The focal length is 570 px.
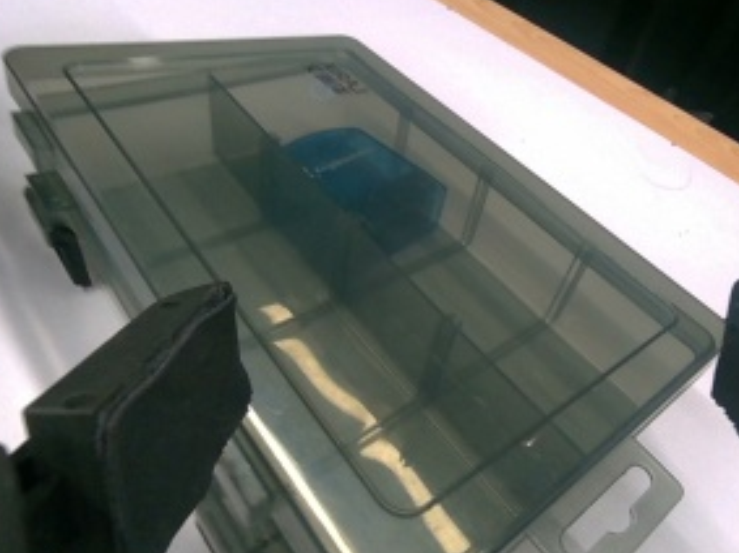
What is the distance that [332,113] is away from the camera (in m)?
0.257

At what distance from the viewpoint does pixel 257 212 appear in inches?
9.08

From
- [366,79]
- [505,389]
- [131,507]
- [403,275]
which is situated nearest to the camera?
[131,507]

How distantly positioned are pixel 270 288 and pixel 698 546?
0.159 m

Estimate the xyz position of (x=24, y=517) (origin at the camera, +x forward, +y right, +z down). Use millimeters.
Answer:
(57, -32, 23)

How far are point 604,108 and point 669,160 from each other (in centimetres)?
5.8

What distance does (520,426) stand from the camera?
0.143 meters

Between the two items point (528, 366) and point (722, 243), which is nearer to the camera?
point (528, 366)

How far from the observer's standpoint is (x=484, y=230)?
22.1 cm

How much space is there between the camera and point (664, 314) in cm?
16.7

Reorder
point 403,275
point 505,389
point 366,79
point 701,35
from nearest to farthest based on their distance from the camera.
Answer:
1. point 505,389
2. point 403,275
3. point 366,79
4. point 701,35

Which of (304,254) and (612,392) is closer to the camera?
(612,392)

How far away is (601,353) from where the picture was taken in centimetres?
19.3

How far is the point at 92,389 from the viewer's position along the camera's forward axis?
66 millimetres

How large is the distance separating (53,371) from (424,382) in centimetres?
10.9

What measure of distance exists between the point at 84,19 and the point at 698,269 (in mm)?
347

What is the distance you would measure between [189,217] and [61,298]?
0.053 meters

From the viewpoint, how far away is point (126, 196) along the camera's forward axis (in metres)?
0.159

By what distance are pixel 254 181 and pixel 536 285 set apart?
11.6 cm

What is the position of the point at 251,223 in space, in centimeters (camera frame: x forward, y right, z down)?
(22.8, -4.5, -2.1)

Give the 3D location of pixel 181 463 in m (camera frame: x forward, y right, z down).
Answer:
(0.076, -0.024, 0.024)

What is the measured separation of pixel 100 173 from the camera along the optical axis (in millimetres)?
162

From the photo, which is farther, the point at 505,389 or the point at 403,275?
the point at 403,275
